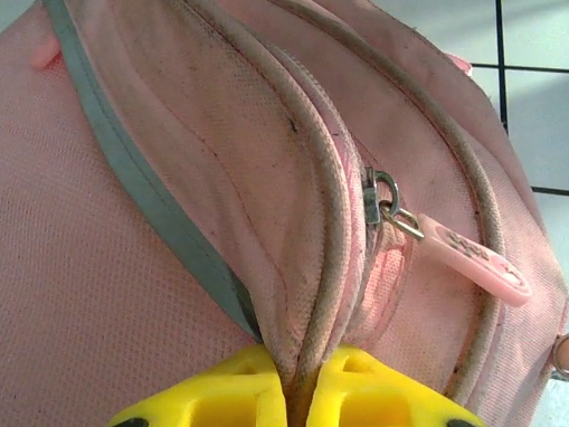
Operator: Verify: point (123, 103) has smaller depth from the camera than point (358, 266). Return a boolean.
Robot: False
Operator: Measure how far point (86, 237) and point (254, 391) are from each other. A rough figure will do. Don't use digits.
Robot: Three inches.
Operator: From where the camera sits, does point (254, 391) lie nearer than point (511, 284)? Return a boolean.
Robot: True
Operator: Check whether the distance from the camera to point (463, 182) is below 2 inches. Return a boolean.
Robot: False
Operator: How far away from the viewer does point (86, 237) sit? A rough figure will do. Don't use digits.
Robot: Five inches.
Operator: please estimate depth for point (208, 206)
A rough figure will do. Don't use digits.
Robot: Four inches.
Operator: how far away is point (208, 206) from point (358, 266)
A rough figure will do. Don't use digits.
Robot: Two inches.
